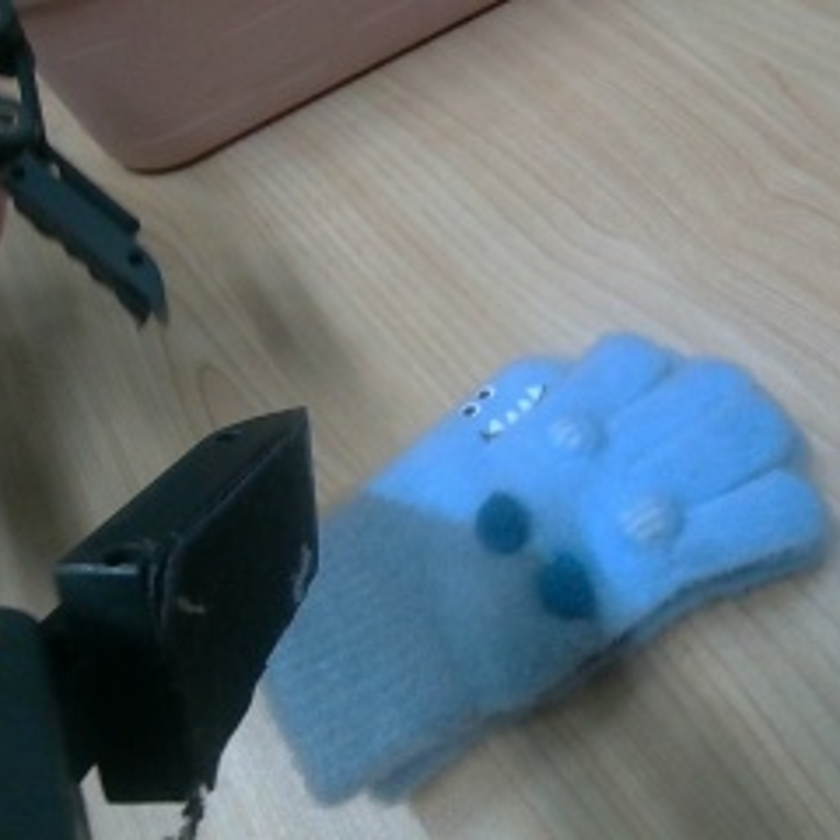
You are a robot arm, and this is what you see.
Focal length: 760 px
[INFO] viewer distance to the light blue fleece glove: 181 millimeters
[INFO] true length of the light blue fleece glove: 131 millimeters
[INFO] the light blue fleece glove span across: 69 millimeters
